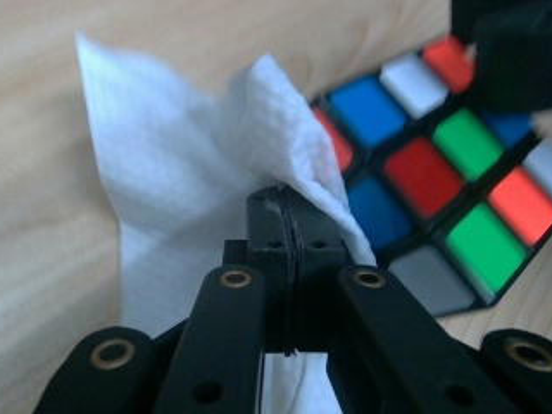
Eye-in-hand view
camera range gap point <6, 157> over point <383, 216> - 2 cm.
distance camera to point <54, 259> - 10 cm.
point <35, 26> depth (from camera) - 13 cm.
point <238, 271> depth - 6 cm.
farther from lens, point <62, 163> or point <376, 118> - Point <62, 163>.
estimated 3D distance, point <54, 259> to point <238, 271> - 7 cm.
